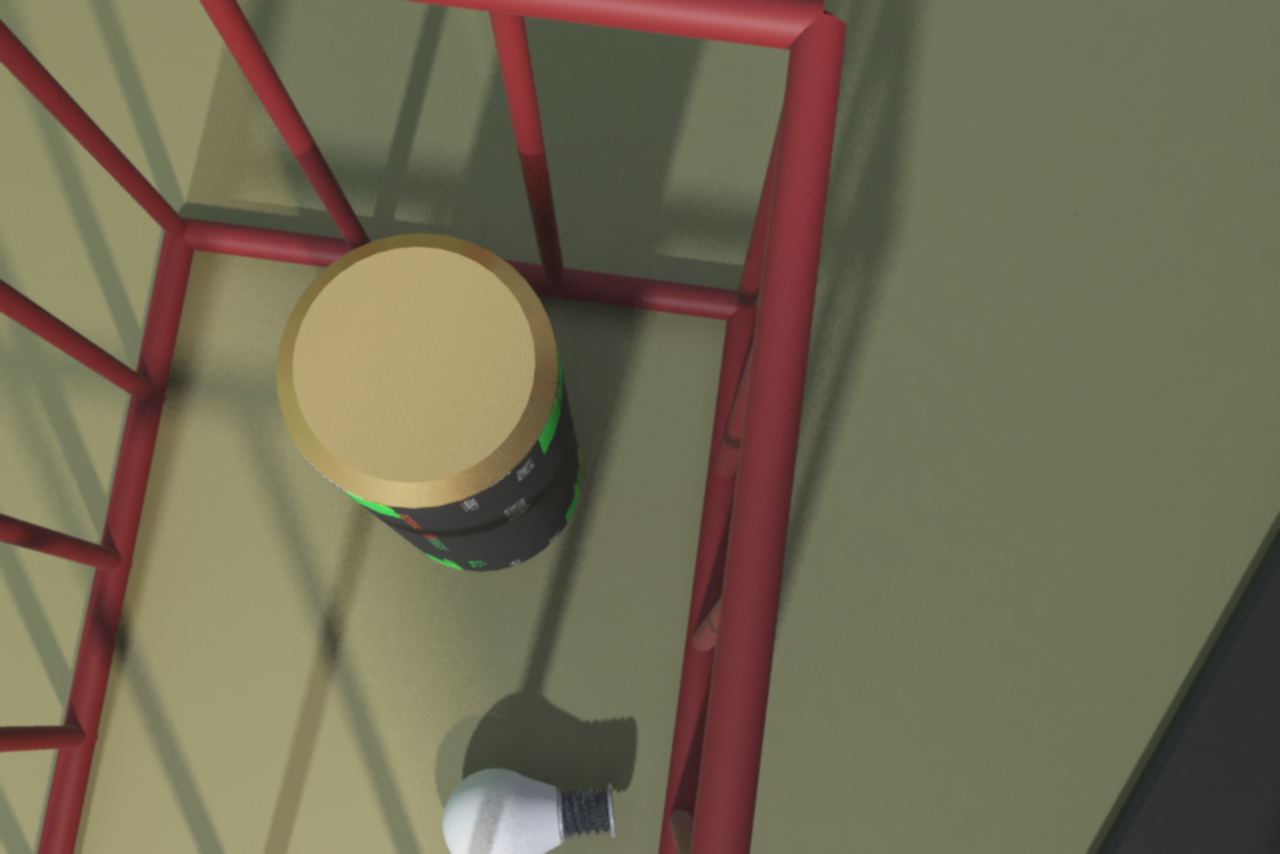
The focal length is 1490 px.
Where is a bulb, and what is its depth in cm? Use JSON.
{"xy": [521, 814], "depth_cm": 36.9}
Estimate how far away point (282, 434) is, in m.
0.411
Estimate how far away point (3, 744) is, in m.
0.337
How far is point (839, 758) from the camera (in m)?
0.395
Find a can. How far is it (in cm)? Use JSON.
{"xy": [434, 398], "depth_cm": 27.6}
